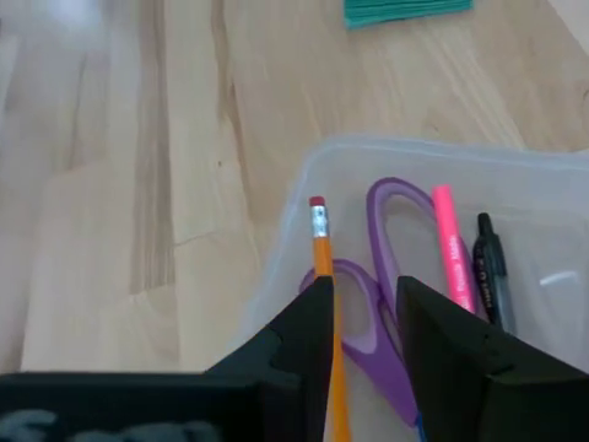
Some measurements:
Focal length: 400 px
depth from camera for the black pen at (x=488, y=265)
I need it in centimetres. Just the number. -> 15.4
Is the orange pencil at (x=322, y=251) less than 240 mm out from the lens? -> yes
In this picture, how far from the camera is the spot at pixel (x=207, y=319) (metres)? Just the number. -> 0.200
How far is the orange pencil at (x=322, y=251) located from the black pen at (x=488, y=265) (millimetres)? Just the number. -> 68
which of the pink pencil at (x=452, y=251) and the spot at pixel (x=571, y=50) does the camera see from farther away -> spot at pixel (x=571, y=50)
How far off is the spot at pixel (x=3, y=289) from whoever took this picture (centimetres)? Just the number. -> 25.0
